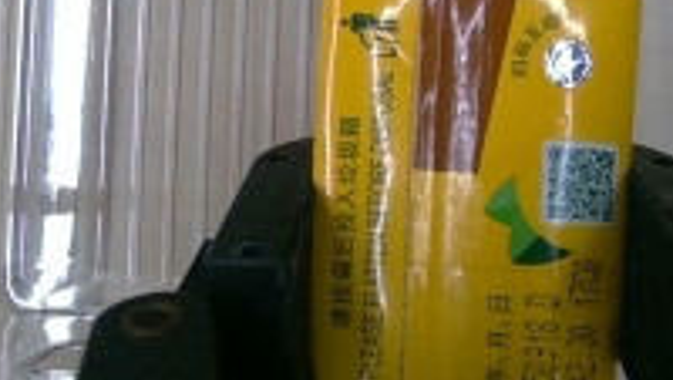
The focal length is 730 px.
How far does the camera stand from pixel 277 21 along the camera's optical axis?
235 millimetres

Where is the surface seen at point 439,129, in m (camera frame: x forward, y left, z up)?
(0.073, -0.010, 0.006)

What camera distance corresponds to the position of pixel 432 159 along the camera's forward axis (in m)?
0.074

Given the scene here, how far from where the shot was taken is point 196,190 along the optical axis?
0.780 ft

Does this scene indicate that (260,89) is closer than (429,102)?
No

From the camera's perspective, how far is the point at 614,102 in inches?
2.93

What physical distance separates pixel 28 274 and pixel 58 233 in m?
0.016

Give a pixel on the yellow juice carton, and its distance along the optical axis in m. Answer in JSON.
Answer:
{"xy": [469, 226], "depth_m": 0.074}

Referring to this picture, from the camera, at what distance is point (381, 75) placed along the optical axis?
74 mm

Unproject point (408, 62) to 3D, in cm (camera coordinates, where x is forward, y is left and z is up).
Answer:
(7.3, -0.7, 1.3)

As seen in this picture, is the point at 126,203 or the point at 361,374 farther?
the point at 126,203

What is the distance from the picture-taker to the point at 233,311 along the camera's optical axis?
6.5cm

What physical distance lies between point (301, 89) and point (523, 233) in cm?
16.9

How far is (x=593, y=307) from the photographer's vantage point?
0.077 meters

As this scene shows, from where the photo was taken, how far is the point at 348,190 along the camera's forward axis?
7.5cm

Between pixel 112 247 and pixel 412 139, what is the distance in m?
0.184
